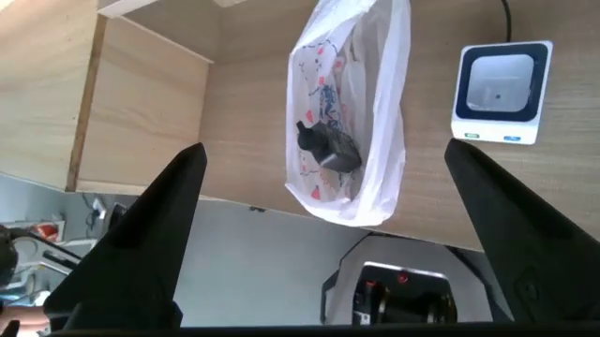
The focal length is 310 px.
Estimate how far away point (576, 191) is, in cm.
36.1
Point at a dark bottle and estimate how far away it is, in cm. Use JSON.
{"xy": [323, 140], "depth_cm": 43.0}
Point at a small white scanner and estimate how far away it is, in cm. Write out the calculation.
Location: (502, 69)
Edge pixels: (493, 140), (507, 43)
Size in pixels = √((507 - 493)² + (140 - 43)²) = 98 px
Actual size ≈ 11.7 cm
Distance = focal length × actual size / size in pixels = 310 × 11.7 / 98 = 37.0 cm
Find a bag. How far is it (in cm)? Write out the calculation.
Location: (349, 56)
Edge pixels: (286, 109), (400, 114)
Size in pixels = √((400 - 286)² + (114 - 109)²) = 114 px
Actual size ≈ 17.2 cm
Distance = focal length × actual size / size in pixels = 310 × 17.2 / 114 = 46.8 cm
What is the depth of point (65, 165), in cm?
55.0
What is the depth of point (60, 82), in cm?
62.1
